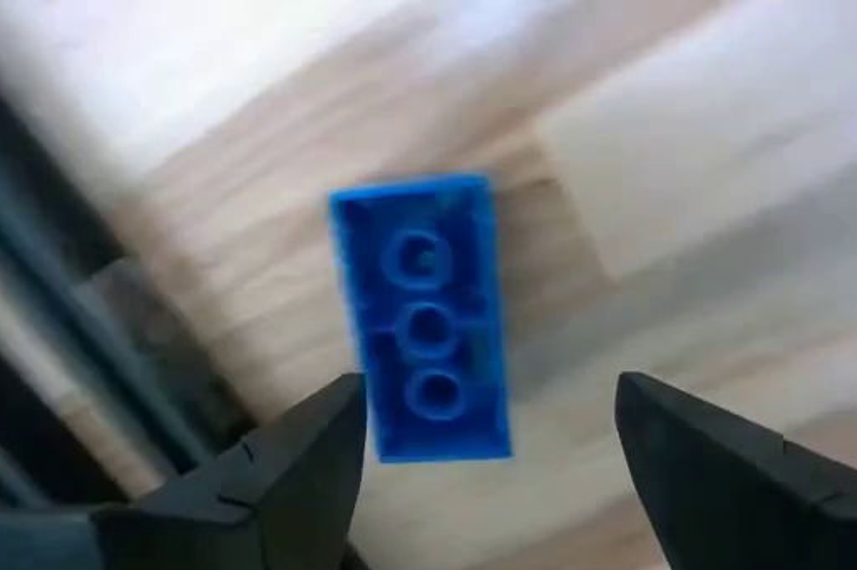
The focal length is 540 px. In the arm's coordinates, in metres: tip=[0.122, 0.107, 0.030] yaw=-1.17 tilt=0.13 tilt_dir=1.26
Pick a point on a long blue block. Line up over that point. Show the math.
Long blue block: pixel (422, 315)
Going straight down, the gripper lands at: (491, 367)
Error right in the image ≈ -0.016 m
Error up in the image ≈ 0.012 m
Image right, in the arm's axes = (cos(yaw), sin(yaw)) = (cos(-1.17), sin(-1.17)) = (0.390, -0.921)
Image up, in the arm's axes = (-sin(yaw), cos(yaw)) = (0.921, 0.390)
Move = error right × image right + error up × image up = -0.016 × (0.390, -0.921) + 0.012 × (0.921, 0.390) = (0.005, 0.019) m
Target = tip + move = (0.122, 0.107) + (0.005, 0.019) = (0.127, 0.126) m
Length of the move = √(0.005² + 0.019²) = 0.01965 m
Lined up before moving (within 0.02 m)? 0.01965 < 0.02, so yes
